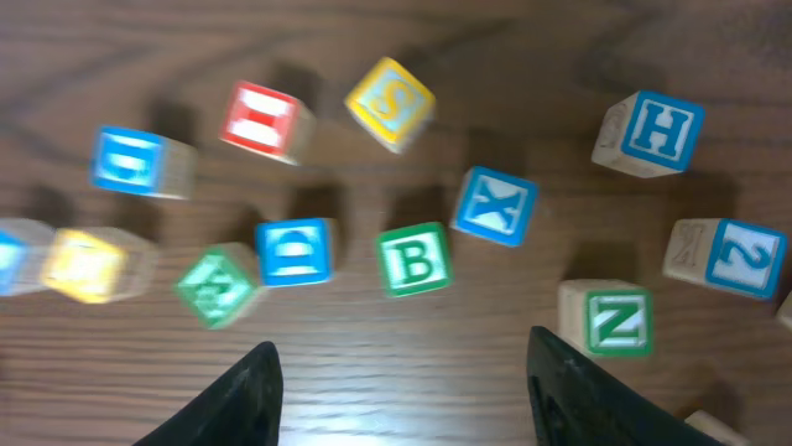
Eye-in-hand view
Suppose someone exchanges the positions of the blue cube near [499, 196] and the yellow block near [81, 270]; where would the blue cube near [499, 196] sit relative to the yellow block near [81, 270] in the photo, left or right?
left
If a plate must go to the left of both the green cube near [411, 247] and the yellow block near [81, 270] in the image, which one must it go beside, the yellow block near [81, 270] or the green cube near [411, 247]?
the yellow block
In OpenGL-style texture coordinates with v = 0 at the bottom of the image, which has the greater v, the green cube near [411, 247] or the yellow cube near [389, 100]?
the yellow cube
